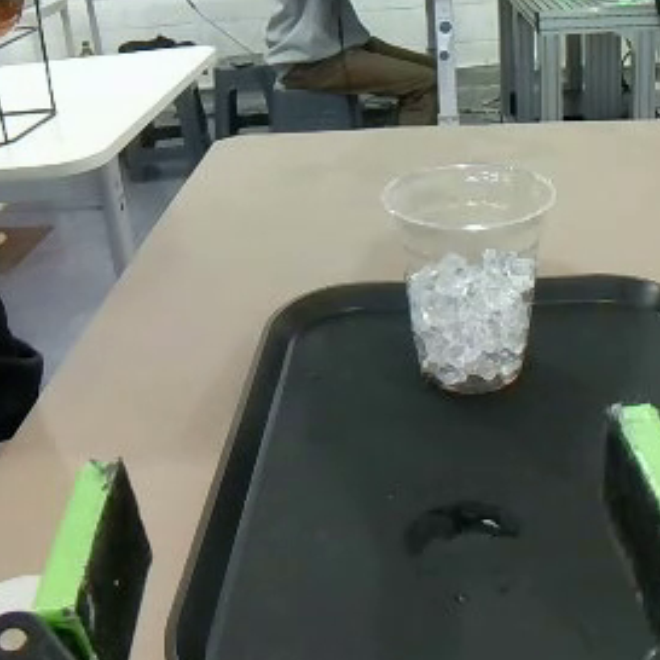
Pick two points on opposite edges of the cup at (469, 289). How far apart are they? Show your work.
Real size ≈ 12.4 cm
Opposite edges: (469, 165), (469, 392)
Apparent size = 392 − 165 = 227 px
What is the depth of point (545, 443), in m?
0.42
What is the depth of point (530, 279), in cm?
44.5
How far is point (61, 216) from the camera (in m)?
3.26
